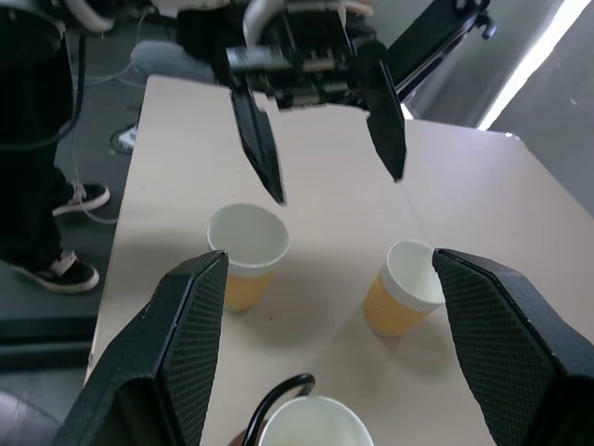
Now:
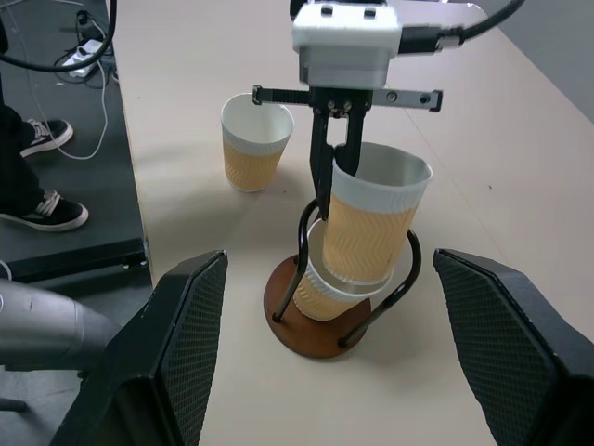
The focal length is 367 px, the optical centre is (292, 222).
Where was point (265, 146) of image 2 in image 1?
[250, 268]
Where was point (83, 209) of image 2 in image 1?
[95, 274]
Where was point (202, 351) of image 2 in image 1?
on the gripper
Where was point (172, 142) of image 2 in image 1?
[163, 240]
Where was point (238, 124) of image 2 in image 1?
[226, 238]
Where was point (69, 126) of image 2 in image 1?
[107, 192]
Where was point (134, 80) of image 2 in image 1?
[146, 170]
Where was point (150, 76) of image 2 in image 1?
[164, 168]
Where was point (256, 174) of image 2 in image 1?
[240, 293]
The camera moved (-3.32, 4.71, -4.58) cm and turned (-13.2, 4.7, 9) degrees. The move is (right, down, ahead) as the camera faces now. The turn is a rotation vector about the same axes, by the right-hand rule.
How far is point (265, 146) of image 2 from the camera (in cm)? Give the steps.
Same point in image 1: (250, 268)
Lens distortion: small
Without the rotation = (250, 268) rotated by (13.2, -4.7, -9) degrees = (221, 192)
Shift in y = 192 − 146 = 46 px
Pixels from centre = 192 − 222 = -30 px
Depth = (focal length × move down − pixels from centre × move ahead) ÷ shift = (367 × 4.71 − (-30) × (-4.58)) ÷ 46 = (1728.57 − 137.4) ÷ 46 = 1591.17 ÷ 46 = 34.6 cm
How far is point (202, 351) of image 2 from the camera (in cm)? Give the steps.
Same point in image 1: it moves with the camera, so can't triangulate
Depth ≈ 7.8 cm
